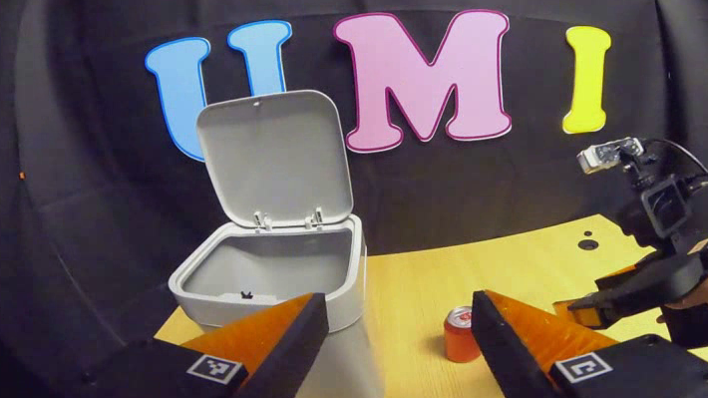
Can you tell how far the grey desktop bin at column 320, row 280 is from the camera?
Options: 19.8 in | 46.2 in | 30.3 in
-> 19.8 in
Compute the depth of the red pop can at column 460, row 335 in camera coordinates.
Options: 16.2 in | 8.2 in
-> 16.2 in
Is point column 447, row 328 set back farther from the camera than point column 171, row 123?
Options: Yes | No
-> No
